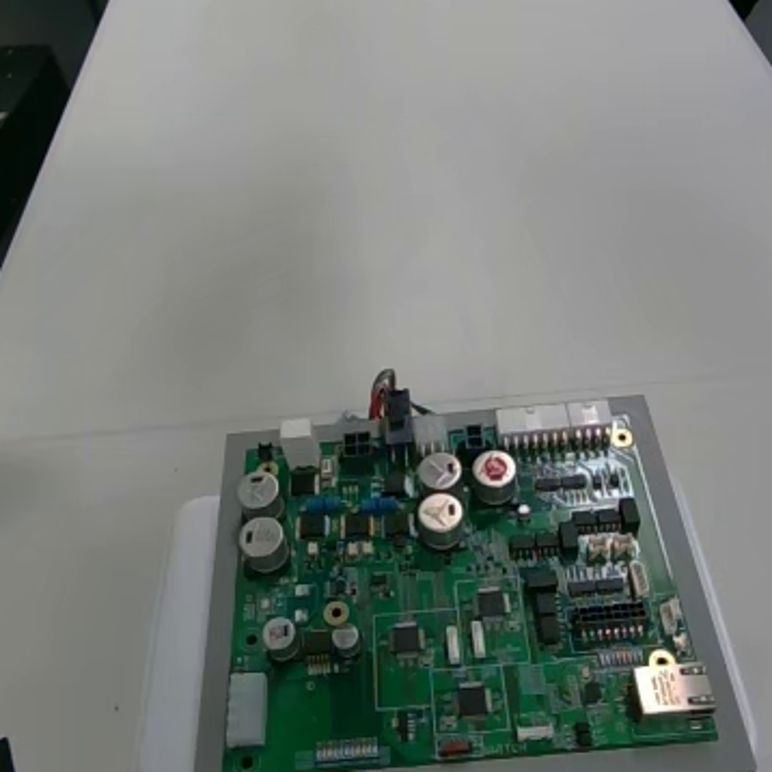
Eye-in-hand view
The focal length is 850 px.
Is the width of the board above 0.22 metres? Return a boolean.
false
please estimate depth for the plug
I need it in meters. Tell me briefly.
0.368 metres from the camera.
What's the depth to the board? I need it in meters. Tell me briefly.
About 0.325 metres from the camera.
